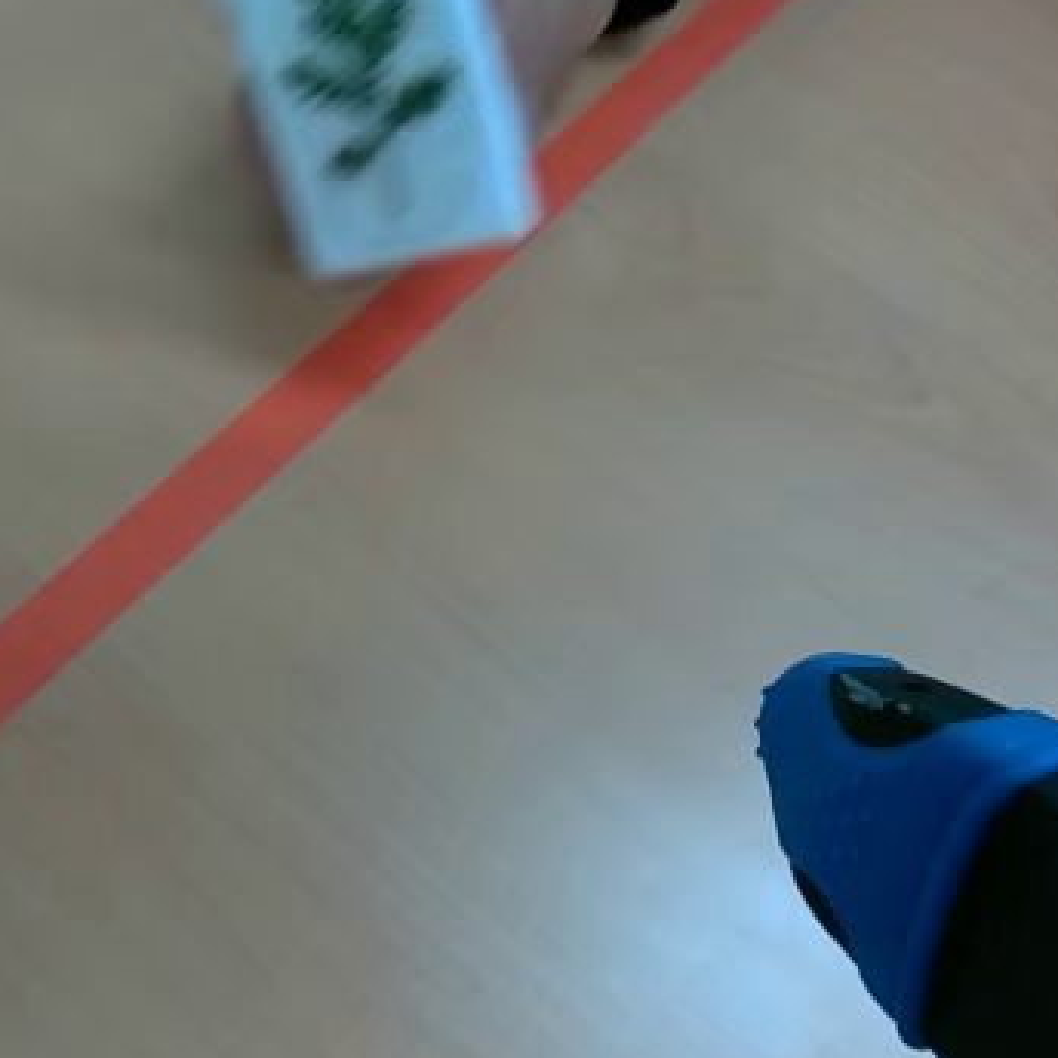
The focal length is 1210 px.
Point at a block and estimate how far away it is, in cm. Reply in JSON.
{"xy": [373, 87], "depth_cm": 28.3}
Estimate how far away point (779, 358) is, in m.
0.350
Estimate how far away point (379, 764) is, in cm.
29.2
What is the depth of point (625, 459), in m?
0.333
